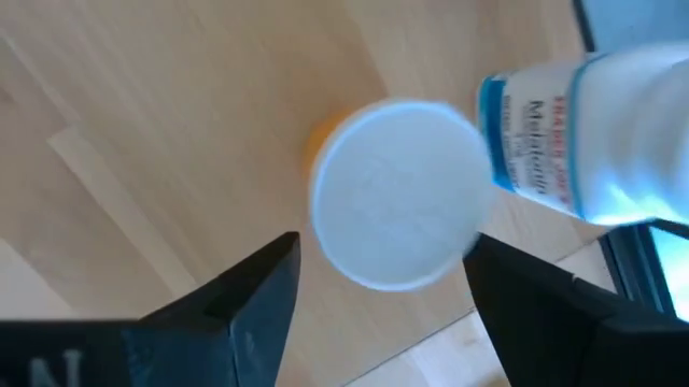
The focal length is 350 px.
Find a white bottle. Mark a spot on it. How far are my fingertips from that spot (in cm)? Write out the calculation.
Where the fingertips would meet: at (374, 251), depth ≈ 10.9 cm
White bottle: at (585, 122), depth ≈ 9.5 cm
Forward = object depth − fingertip depth = 9.5 − 10.9 = -1.4 cm
Right of the fingertips ≈ 5.7 cm
Down from the fingertips ≈ -3.8 cm
Distance = √(forward² + right² + down²) = √((-1.4)² + 5.7² + (-3.8)²) = 7.0 cm
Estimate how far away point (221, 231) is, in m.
0.146
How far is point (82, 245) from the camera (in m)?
0.150
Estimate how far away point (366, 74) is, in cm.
13.4
